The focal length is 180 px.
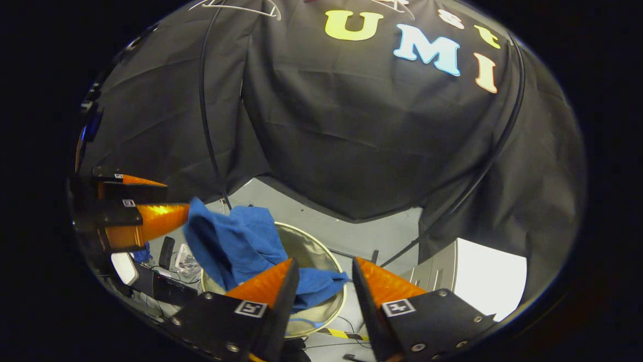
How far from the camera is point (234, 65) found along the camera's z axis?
2.276 ft

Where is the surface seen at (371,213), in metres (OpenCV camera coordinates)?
(0.356, 0.262, 1.186)

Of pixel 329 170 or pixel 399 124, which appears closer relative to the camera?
pixel 399 124

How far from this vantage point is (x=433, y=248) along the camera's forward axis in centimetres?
90.6

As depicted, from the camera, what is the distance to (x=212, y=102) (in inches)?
28.55

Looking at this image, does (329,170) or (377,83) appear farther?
(329,170)

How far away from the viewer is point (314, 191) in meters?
1.157

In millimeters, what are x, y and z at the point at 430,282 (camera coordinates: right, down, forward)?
(296, 315, 334)

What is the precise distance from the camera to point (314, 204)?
1.231 meters

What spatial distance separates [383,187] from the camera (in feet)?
3.270

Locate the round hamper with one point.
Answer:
(323, 254)

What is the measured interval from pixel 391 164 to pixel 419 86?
49.5 cm

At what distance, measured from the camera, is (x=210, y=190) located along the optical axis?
0.985 metres

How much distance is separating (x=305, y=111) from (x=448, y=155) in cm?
82.1

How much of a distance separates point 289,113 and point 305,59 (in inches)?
13.61

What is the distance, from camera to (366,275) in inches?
4.19

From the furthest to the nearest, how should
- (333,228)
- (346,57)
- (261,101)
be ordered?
(333,228) → (261,101) → (346,57)

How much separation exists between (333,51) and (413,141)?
651 millimetres
